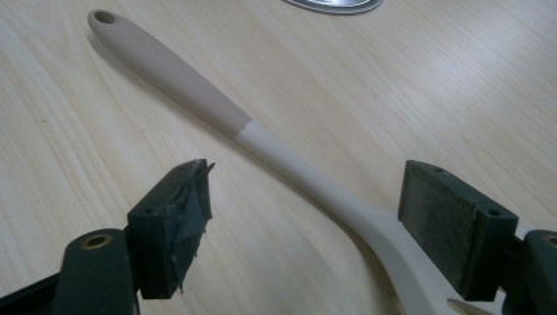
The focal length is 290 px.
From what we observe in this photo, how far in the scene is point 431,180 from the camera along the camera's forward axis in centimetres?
8.3

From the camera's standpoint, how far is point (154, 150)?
148mm

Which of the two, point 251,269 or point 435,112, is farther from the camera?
point 435,112

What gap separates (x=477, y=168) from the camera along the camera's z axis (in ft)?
0.628

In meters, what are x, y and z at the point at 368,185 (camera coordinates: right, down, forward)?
(0.053, 0.017, 0.166)

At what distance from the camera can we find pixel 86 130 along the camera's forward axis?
14.5cm

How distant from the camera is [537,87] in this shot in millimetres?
256

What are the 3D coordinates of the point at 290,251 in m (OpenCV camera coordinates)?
(0.006, 0.046, 0.138)

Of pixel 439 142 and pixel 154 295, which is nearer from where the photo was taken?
pixel 154 295

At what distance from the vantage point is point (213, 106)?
0.159 meters

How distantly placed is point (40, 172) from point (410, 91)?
23.3 cm

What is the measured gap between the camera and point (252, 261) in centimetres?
13.2

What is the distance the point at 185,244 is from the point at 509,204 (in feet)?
0.670

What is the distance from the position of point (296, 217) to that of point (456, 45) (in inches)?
9.23

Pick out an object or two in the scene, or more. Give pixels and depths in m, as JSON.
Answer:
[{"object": "spatula", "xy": [263, 141], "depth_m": 0.159}]

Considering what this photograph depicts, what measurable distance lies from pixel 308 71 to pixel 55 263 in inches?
6.87

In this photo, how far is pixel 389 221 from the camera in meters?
0.153

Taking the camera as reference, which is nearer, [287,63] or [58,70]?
[58,70]
